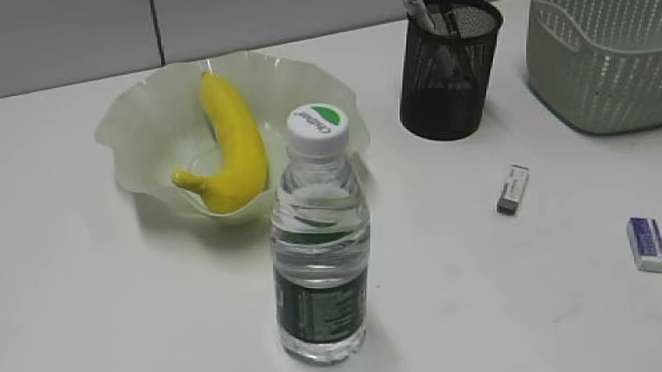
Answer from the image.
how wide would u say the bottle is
0.054 metres
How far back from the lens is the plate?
0.556 metres
